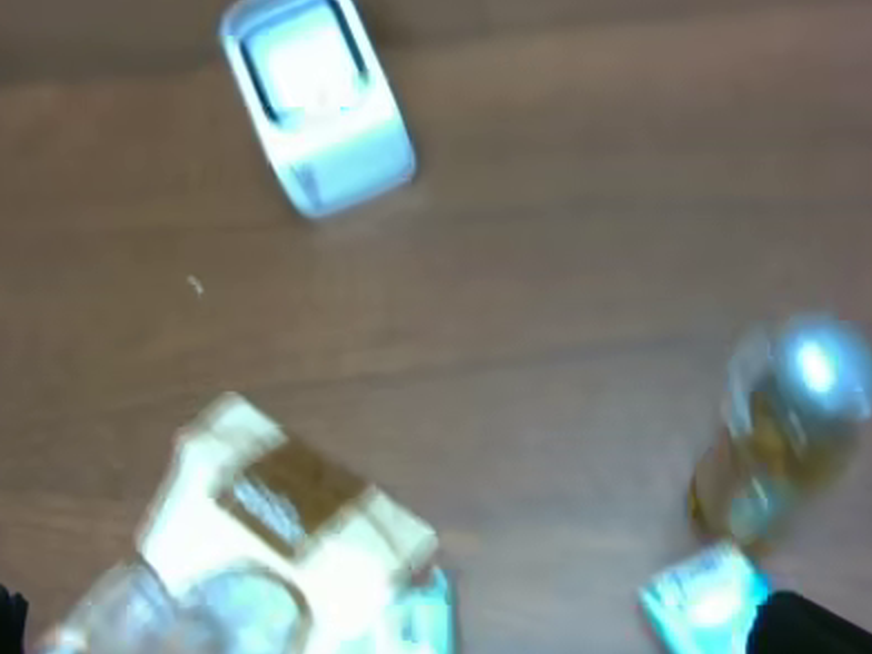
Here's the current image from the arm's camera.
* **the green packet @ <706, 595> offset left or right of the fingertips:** Right by 13.6 cm
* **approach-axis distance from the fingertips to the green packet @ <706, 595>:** 18.2 cm
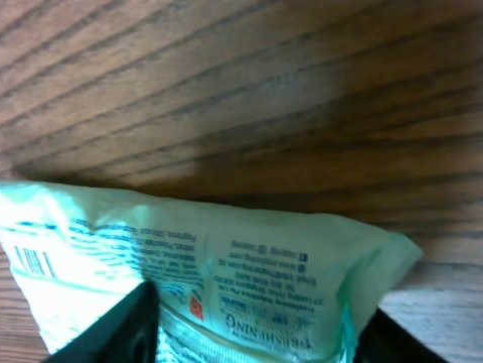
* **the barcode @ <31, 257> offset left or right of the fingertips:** Left by 7.7 cm
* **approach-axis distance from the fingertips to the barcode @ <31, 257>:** 1.8 cm
